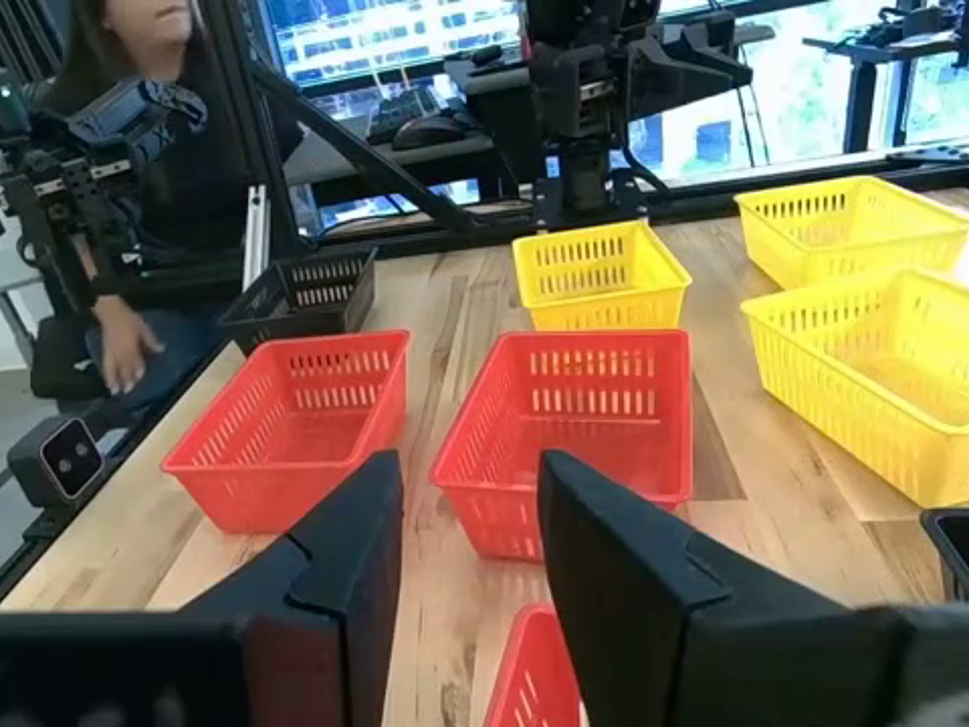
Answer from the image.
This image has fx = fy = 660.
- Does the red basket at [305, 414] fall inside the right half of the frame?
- no
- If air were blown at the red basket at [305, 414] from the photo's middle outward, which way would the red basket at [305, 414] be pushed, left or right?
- left
